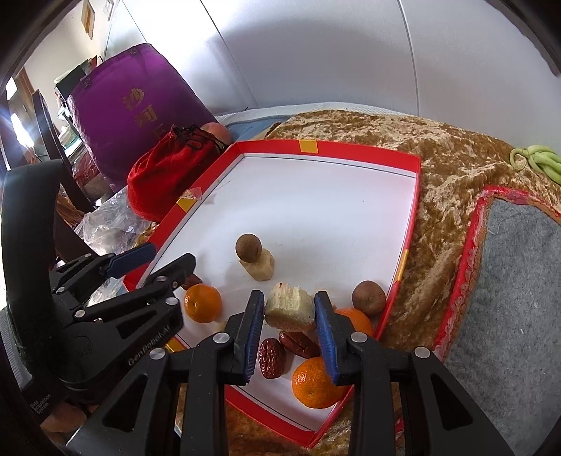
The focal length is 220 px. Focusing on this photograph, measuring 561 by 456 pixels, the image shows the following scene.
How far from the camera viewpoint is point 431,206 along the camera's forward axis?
170 mm

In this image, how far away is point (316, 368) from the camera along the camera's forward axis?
0.362 ft

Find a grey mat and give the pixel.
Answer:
[519, 281]

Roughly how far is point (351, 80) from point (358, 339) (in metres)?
0.386

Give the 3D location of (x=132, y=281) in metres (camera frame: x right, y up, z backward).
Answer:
(-0.193, -0.051, -0.217)

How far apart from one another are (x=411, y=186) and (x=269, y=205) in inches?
6.10

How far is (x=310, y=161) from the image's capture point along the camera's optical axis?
25.9 cm

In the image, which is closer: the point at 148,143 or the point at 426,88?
the point at 426,88

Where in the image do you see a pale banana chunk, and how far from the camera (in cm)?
(289, 307), 10.9 cm

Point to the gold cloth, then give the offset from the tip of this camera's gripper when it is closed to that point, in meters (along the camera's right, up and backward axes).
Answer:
(449, 182), offset (0.165, 0.096, -0.039)

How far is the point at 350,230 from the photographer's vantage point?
0.186m

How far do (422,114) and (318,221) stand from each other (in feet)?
0.880

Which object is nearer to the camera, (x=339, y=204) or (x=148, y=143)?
(x=339, y=204)

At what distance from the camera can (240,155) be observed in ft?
1.037

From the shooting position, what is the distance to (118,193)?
1.118 feet

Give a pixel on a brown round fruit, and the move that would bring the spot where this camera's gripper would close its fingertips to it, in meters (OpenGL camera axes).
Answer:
(248, 248), offset (-0.031, 0.031, -0.036)

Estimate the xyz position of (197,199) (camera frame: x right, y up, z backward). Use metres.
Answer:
(-0.121, 0.057, -0.274)

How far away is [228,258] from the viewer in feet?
0.692

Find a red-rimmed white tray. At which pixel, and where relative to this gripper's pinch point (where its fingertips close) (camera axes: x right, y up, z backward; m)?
(410,225), offset (0.094, 0.049, -0.016)

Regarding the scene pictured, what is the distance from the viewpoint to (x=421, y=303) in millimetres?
130

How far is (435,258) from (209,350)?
0.552 ft

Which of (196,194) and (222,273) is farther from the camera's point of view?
(196,194)
